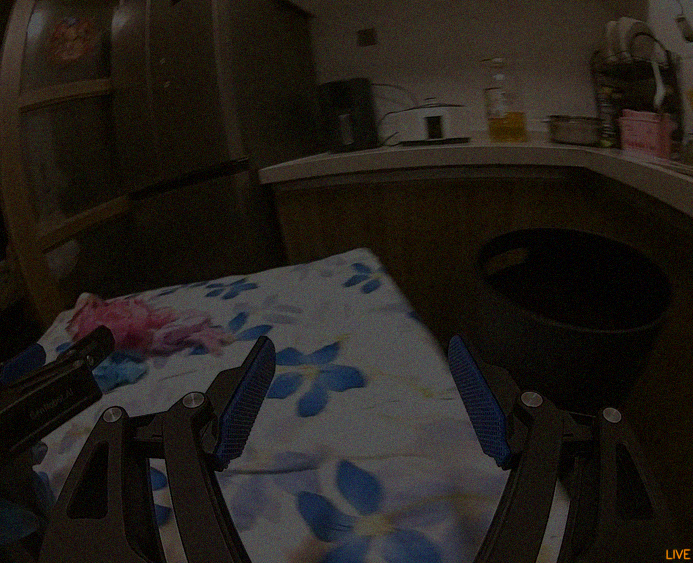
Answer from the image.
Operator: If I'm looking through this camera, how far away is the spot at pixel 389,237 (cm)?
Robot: 88.6
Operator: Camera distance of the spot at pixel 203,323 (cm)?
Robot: 33.7
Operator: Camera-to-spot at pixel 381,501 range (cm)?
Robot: 15.5
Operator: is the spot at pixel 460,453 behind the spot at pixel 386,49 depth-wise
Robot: No
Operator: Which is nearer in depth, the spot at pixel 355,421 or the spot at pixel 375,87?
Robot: spot at pixel 355,421
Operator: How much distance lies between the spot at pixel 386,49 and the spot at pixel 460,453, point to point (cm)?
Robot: 143.5
